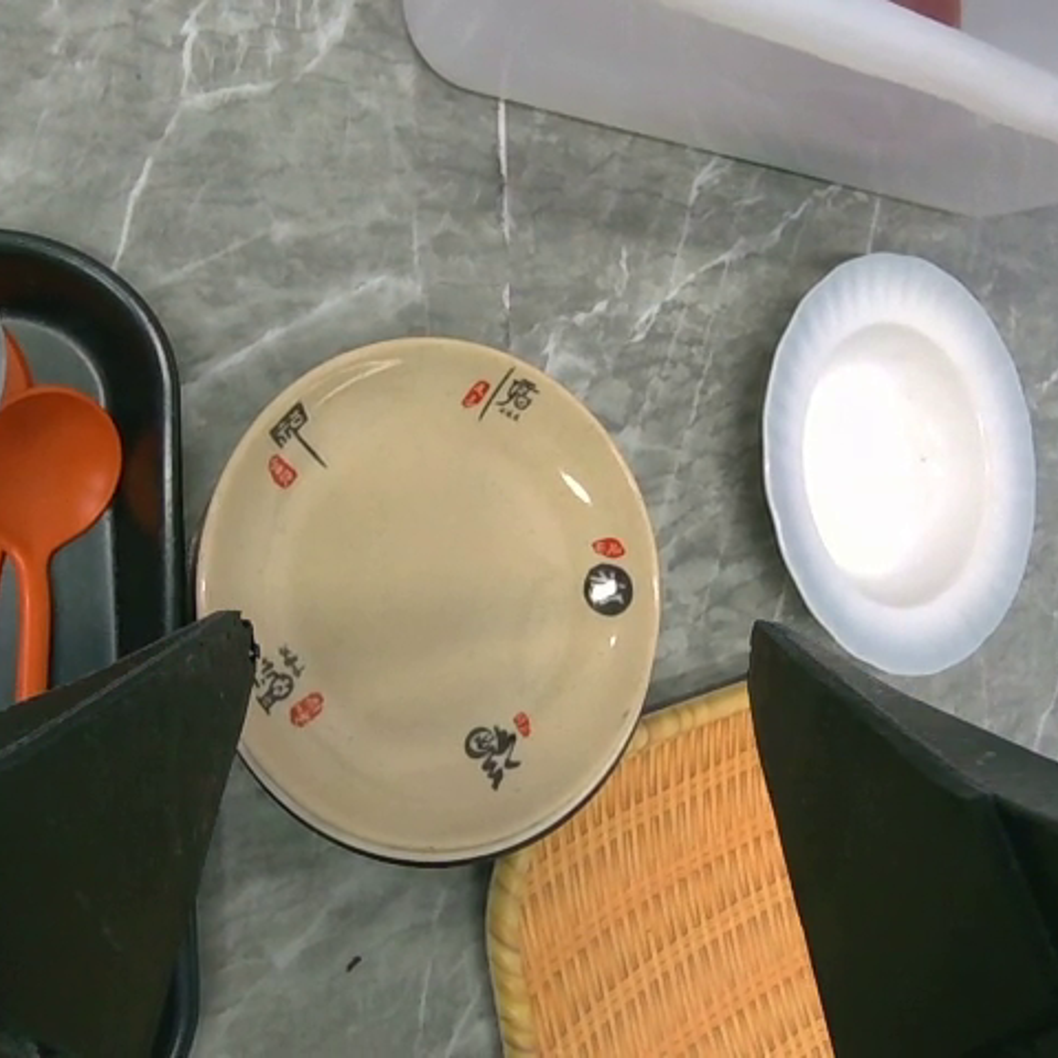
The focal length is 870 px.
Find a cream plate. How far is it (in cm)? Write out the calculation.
Position in the image: (430, 534)
Endpoints: (360, 349), (508, 850)
Apparent size = sqrt((508 - 360)^2 + (850 - 349)^2) = 522 px
Real size ≈ 15.5 cm
Depth = focal length * real size / apparent size = 870 * 15.5 / 522 = 25.8 cm
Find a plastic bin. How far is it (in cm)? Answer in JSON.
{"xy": [1043, 104], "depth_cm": 27.1}
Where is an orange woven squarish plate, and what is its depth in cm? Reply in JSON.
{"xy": [646, 937], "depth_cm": 32.7}
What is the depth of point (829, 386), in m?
0.384
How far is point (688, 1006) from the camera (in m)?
0.336
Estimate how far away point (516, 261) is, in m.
0.316
